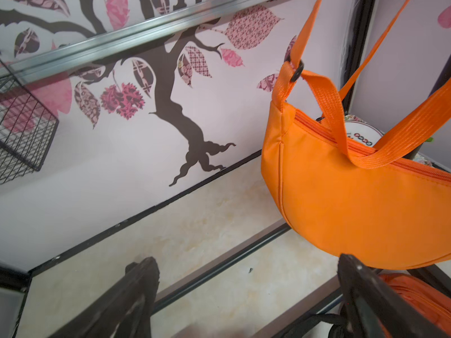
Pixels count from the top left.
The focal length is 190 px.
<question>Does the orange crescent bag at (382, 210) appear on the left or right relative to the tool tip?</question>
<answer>I'd say right.</answer>
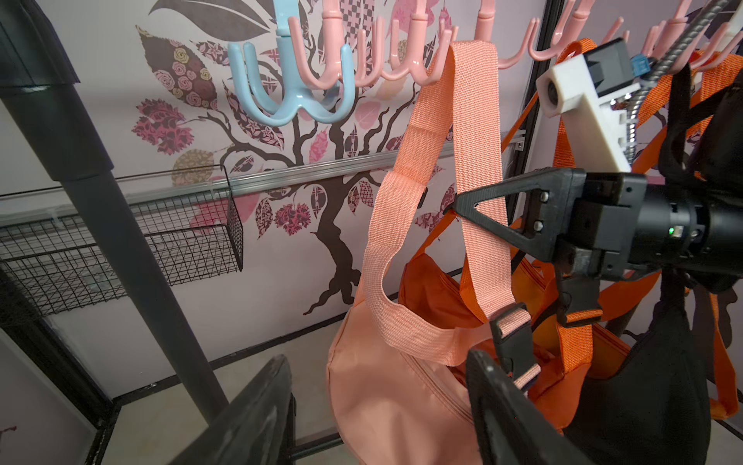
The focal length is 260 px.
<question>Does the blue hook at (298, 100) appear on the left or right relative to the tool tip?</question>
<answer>I'd say left.</answer>
